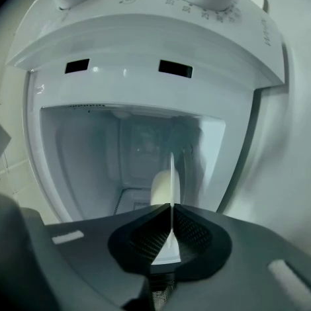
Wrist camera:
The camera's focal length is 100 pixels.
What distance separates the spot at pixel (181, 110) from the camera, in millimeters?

around 73 mm

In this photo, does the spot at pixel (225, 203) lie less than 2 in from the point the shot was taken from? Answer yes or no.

no

